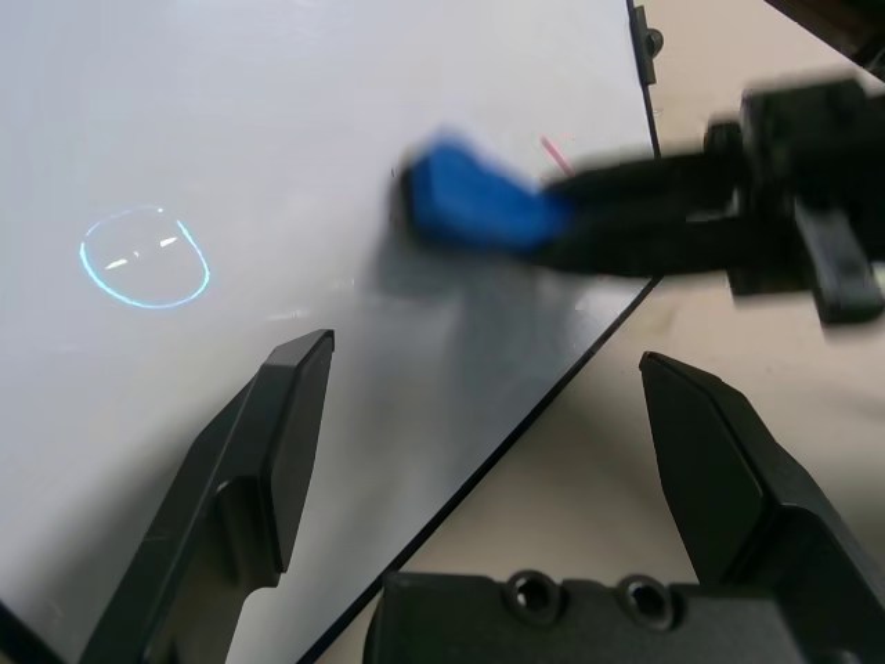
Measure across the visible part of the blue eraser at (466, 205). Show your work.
True span: about 5.2 cm
Opposite edges: (408, 171), (538, 247)
Span in the image = sqrt((538 - 408)^2 + (247 - 171)^2) = 151 px
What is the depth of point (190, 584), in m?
0.07
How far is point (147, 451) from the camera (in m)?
0.12
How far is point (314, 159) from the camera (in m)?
0.15
